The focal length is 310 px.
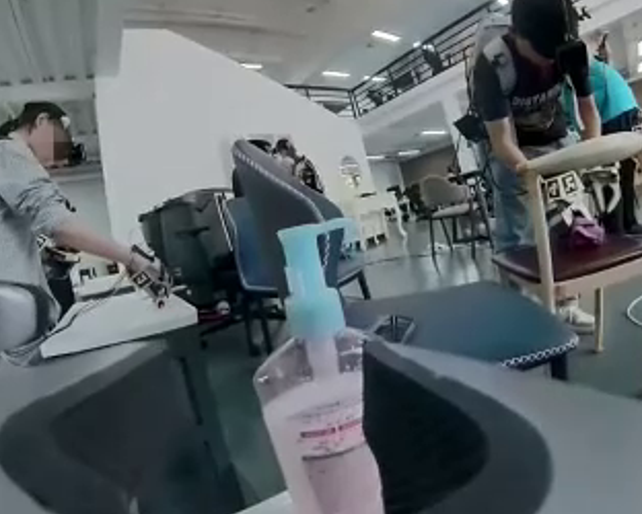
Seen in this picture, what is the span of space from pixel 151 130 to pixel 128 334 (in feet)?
8.997

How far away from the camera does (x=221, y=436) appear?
0.811 m

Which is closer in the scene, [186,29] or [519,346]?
[519,346]

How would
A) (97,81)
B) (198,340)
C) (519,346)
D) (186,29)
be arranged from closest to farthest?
(519,346), (198,340), (97,81), (186,29)

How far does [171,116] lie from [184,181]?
0.775 meters

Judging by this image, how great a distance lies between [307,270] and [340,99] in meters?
7.939

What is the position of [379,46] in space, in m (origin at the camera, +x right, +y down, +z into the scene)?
(1.780, -5.477, 7.108)

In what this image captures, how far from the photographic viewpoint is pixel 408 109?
5914 mm

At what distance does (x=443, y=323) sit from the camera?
22.37 inches

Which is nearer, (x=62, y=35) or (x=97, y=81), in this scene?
(x=62, y=35)

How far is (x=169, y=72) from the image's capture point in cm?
283.2

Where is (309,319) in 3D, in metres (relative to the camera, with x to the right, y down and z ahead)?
(-0.005, 0.030, 0.151)

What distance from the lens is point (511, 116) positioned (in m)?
0.966

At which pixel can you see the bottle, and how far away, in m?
(324,438), 0.148 m

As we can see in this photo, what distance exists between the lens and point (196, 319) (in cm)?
75.7

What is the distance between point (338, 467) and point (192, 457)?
0.841m

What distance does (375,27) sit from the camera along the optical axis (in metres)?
6.009

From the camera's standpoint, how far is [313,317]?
0.150 metres
